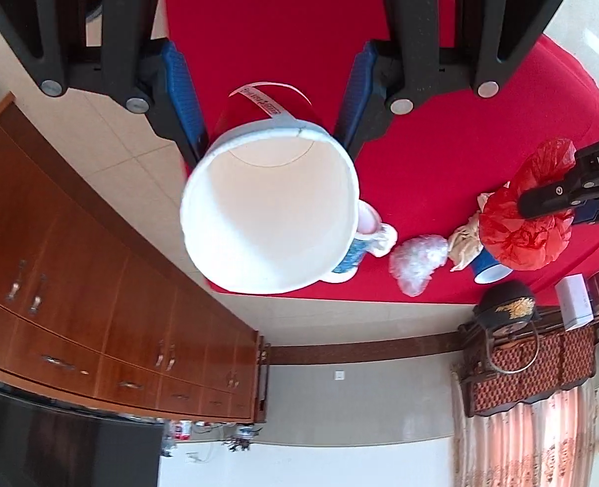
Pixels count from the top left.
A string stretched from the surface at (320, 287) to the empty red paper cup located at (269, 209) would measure 42.6 centimetres.
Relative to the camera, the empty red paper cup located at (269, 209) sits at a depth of 13.6 centimetres.
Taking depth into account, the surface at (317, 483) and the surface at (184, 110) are 291.3 centimetres apart.
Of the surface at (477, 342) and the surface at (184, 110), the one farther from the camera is the surface at (477, 342).
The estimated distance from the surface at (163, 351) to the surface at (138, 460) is 73.0 centimetres.
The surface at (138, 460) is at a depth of 117.1 centimetres.
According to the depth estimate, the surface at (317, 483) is 205.5 centimetres from the camera.
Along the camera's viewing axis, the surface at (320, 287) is 54.8 centimetres out.
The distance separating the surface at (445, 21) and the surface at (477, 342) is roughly 242.6 centimetres.
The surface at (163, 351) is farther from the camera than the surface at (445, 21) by 107.9 centimetres.
